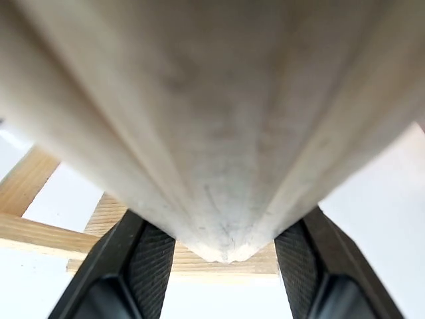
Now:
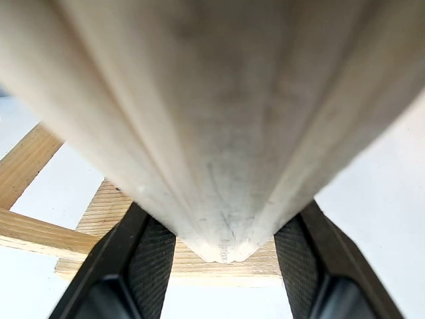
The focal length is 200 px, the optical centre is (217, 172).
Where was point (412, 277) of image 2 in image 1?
[402, 288]
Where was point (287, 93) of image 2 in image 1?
moved
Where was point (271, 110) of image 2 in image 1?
moved
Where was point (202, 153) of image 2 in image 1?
moved
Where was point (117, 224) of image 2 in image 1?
on the gripper
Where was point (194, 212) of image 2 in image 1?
moved
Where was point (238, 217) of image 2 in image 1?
moved
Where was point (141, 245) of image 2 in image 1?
on the gripper
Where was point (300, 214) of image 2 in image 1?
on the gripper
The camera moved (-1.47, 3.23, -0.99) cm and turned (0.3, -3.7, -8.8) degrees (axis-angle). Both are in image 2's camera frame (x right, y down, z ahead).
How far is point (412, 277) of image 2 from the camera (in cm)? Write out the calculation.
In image 1: (402, 288)
Lens distortion: small
With the camera's turn undone = (402, 288) rotated by (-0.3, 3.7, 8.8) degrees = (406, 327)
Parallax in y = 327 - 277 = 50 px
Pixels from centre = 327 - 172 = 155 px
Depth = (focal length * move down - pixels from centre * move ahead) / parallax = (200 * 3.23 - 155 * (-0.99)) / 50 = (646 - (-153.45)) / 50 = 799.45 / 50 = 16.0 cm
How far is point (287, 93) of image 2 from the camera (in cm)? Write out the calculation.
In image 1: it moved, so can't triangulate
Depth: about 3.5 cm
